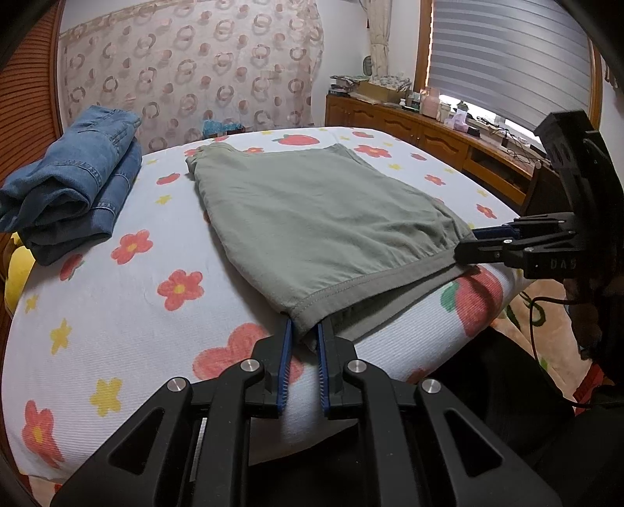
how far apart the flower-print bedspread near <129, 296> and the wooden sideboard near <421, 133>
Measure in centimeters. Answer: Between the flower-print bedspread near <129, 296> and the wooden sideboard near <421, 133>, the distance is 166.7 centimeters.
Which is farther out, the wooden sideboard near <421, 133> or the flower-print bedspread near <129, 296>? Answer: For the wooden sideboard near <421, 133> versus the flower-print bedspread near <129, 296>, the deeper object is the wooden sideboard.
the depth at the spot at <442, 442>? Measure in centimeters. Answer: In camera coordinates, the spot at <442, 442> has a depth of 4.0 centimeters.
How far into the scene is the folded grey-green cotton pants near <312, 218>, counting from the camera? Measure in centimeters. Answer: In this image, the depth of the folded grey-green cotton pants near <312, 218> is roughly 17.9 centimeters.
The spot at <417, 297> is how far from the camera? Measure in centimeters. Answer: The range from the camera to the spot at <417, 297> is 14.7 centimeters.
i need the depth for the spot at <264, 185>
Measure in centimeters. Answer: Seen from the camera, the spot at <264, 185> lies at a depth of 21.9 centimeters.
